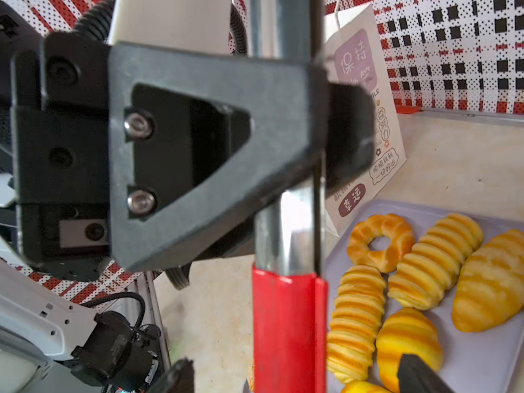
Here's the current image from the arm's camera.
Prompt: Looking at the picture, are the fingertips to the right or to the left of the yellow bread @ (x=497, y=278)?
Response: left

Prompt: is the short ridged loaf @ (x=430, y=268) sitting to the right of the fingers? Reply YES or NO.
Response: YES

